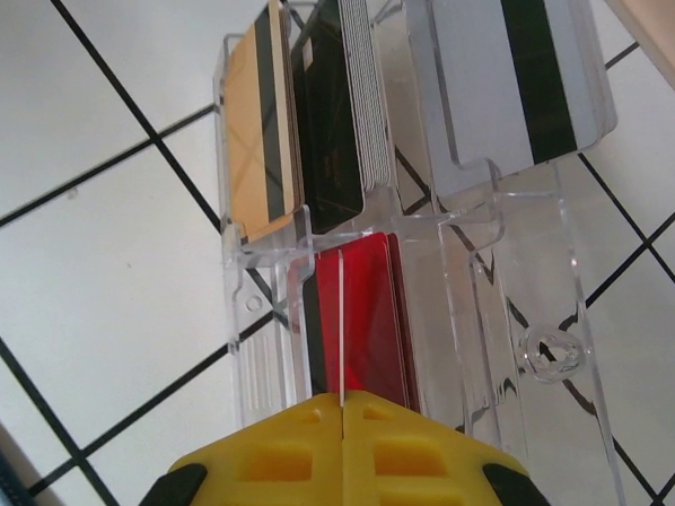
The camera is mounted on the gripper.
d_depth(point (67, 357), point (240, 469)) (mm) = 118
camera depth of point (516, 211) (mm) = 248
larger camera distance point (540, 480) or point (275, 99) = point (540, 480)
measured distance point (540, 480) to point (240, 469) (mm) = 211
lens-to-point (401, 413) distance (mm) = 79
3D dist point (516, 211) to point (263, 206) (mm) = 151
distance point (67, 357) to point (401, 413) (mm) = 161
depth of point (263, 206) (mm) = 168
